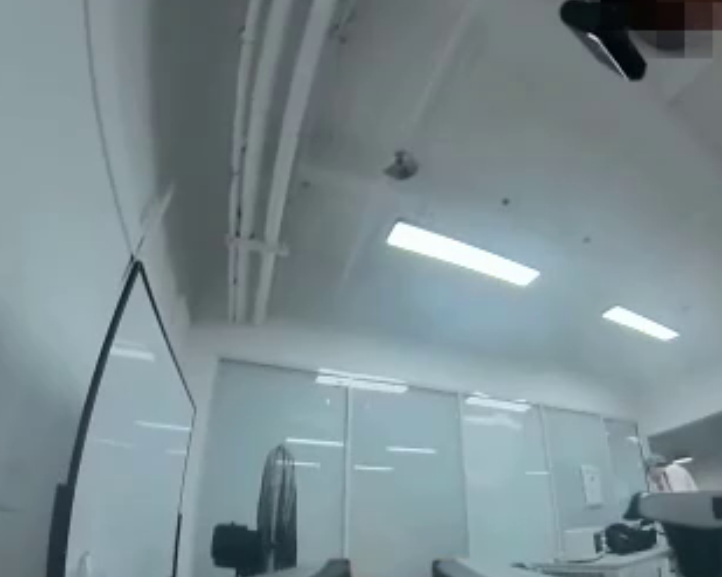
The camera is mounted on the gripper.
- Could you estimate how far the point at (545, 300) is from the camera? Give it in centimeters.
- 401.7cm
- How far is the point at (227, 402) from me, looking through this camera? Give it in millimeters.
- 2528mm
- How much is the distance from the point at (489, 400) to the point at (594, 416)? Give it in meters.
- 1.769m
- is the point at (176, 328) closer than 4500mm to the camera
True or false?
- true
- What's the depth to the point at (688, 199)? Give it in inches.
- 110.2in
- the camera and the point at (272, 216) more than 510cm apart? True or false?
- false
